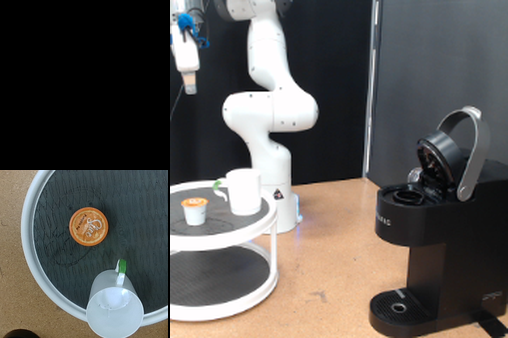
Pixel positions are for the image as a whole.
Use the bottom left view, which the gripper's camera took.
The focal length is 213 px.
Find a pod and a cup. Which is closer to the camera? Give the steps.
Pod: at (88, 225), depth ≈ 28.0 cm
Cup: at (113, 313), depth ≈ 33.3 cm
Depths: 28.0 < 33.3
Closer: pod
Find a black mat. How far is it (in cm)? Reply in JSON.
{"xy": [151, 219], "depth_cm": 31.8}
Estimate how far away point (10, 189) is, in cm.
47.6
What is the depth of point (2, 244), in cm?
51.2
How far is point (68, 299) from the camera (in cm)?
35.7
